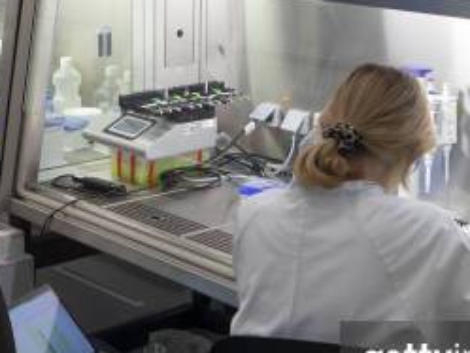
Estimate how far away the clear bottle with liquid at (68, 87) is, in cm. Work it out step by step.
Endpoints: (64, 55), (65, 111)
True size: about 16.5 cm
Size in pixels = sqrt((65 - 64)^2 + (111 - 55)^2) = 56 px
Focal length: about 1060 px
Depth = focal length * true size / size in pixels = 1060 * 16.5 / 56 = 312.3 cm
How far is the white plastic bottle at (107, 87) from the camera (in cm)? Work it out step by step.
Endpoints: (113, 63), (104, 111)
True size: about 14.6 cm
Size in pixels = sqrt((113 - 104)^2 + (111 - 63)^2) = 49 px
Depth = focal length * true size / size in pixels = 1060 * 14.6 / 49 = 315.8 cm
